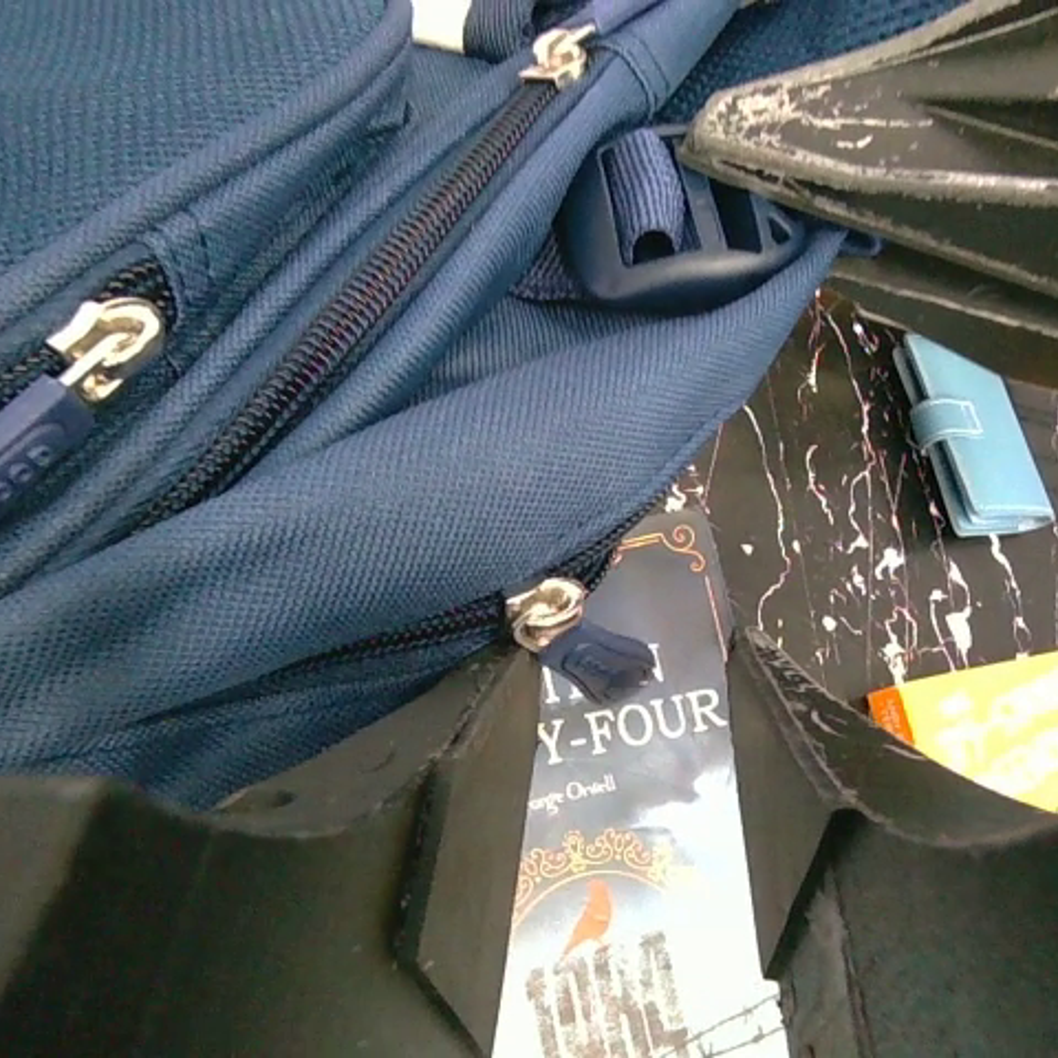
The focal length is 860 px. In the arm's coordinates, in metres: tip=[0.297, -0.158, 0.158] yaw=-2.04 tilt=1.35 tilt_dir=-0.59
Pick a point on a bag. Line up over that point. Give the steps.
Bag: at (265, 419)
Going straight down, the gripper lands at: (411, 782)
Error right in the image ≈ -0.065 m
Error up in the image ≈ 0.015 m
Image right, in the arm's axes = (cos(yaw), sin(yaw)) = (cos(-2.04), sin(-2.04)) = (-0.452, -0.892)
Image up, in the arm's axes = (-sin(yaw), cos(yaw)) = (0.892, -0.452)
Move = error right × image right + error up × image up = -0.065 × (-0.452, -0.892) + 0.015 × (0.892, -0.452) = (0.043, 0.051) m
Target = tip + move = (0.297, -0.158) + (0.043, 0.051) = (0.340, -0.107) m
Length of the move = √(0.043² + 0.051²) = 0.067 m
Lined up already (within 0.02 m)? 0.067 ≥ 0.02, so no
